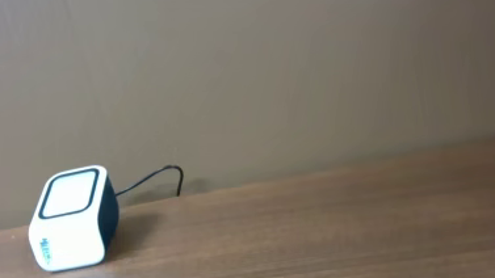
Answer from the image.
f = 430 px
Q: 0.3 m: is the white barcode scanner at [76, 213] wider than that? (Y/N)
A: N
